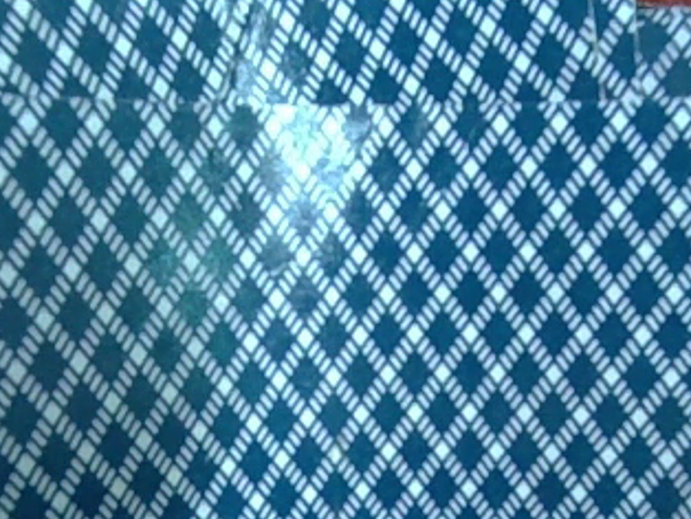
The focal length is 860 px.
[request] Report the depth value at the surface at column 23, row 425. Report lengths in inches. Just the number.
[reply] 2.2
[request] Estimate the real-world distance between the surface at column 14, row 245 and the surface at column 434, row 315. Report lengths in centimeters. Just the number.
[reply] 2.8
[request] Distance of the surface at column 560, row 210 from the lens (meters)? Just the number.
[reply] 0.061
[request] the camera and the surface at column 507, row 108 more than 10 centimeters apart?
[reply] no
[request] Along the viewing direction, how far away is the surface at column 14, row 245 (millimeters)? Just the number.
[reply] 54
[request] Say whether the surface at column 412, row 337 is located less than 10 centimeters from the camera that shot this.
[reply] yes
